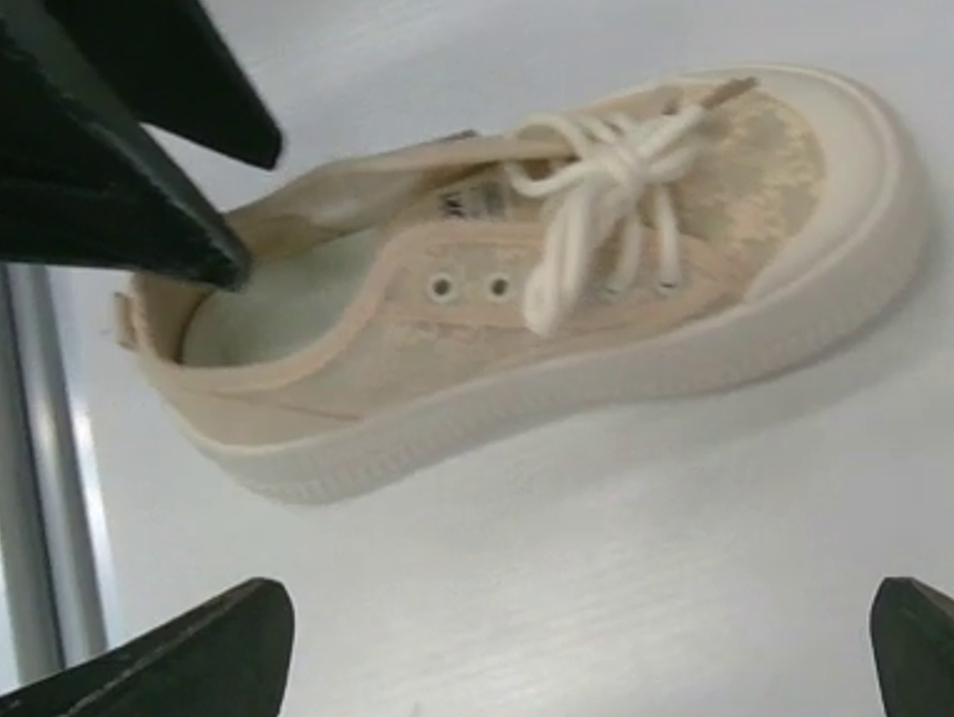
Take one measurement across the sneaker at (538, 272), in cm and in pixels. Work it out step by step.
Real size ≈ 22.9 cm
Edge pixels: (152, 383), (918, 164)
Size in the image = √((918 - 152)² + (383 - 164)²) = 797 px
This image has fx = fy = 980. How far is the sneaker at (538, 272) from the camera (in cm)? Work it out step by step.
Distance = focal length × real size / size in the image = 980 × 22.9 / 797 = 28.2 cm
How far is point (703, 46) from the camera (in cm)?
35.5
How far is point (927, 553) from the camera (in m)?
0.30
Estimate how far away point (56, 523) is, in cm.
35.7
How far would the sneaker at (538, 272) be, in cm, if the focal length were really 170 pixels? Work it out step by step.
Distance = focal length × real size / size in the image = 170 × 22.9 / 797 = 4.9 cm
